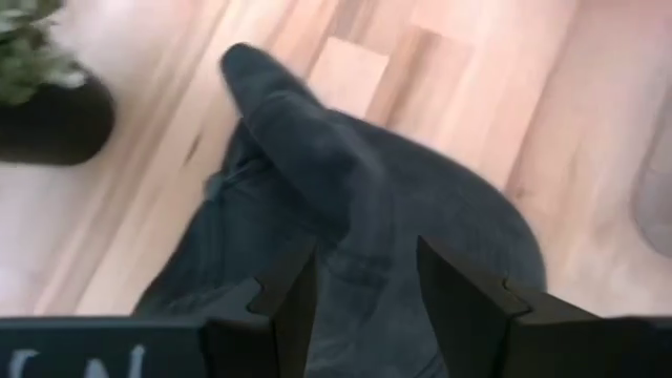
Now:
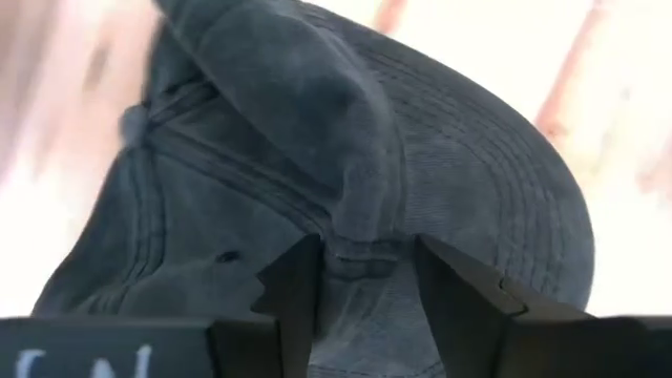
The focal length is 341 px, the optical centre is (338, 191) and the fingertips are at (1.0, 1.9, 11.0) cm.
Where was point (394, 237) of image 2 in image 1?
[386, 257]
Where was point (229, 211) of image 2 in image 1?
[270, 247]
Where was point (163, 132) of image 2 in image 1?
[232, 191]
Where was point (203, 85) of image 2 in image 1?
[262, 161]
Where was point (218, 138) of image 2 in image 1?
[269, 196]
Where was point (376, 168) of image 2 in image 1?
[372, 208]
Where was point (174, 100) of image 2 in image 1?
[243, 169]
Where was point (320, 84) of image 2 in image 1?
[334, 155]
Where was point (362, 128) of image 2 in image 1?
[362, 183]
